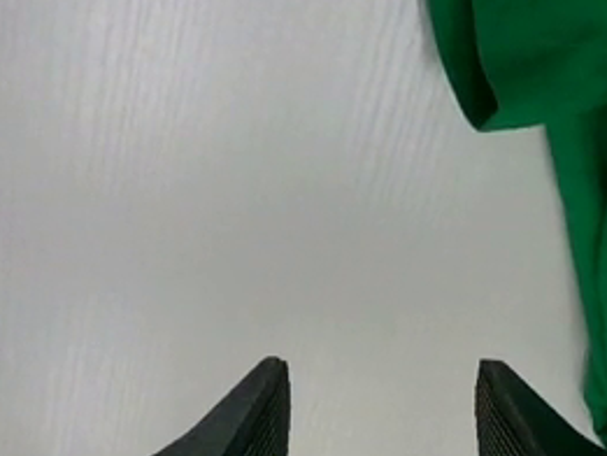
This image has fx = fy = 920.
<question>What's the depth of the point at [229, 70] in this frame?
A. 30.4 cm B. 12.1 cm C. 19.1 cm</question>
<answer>A</answer>
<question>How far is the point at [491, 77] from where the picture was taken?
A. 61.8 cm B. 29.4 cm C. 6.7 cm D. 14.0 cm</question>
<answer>B</answer>
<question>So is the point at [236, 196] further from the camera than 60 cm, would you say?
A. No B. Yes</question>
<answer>A</answer>
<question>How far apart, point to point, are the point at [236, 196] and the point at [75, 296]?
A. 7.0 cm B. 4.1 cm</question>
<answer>A</answer>
